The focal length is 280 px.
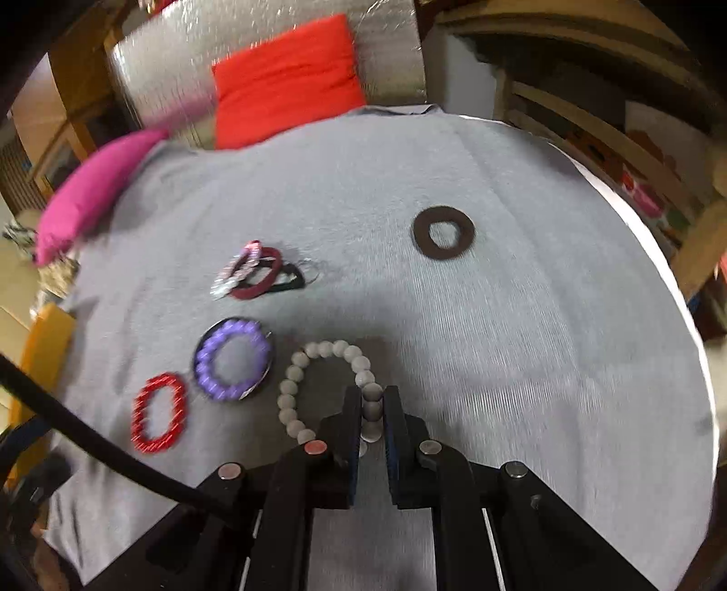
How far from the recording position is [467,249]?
0.178 m

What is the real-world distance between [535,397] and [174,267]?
33.1 cm

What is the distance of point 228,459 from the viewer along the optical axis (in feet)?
0.428

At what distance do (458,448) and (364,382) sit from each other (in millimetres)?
56

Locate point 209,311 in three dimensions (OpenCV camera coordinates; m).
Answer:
(-0.122, -0.007, 0.192)

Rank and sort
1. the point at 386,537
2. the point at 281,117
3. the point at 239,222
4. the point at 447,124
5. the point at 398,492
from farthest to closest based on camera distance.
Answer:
the point at 281,117, the point at 447,124, the point at 239,222, the point at 386,537, the point at 398,492

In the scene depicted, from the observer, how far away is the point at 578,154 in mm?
417

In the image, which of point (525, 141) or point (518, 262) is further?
point (525, 141)

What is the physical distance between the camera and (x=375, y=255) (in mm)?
194

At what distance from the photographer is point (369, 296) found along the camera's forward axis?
175mm

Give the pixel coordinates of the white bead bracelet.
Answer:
[291,387]

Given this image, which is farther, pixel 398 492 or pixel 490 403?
pixel 490 403

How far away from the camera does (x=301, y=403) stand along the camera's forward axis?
144mm

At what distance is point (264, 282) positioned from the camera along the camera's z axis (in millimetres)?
186

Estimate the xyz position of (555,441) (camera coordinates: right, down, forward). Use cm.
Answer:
(9.5, 6.1, 10.9)

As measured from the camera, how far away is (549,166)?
0.802ft

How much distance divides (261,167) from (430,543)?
0.445 meters

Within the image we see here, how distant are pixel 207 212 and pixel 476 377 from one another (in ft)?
1.150
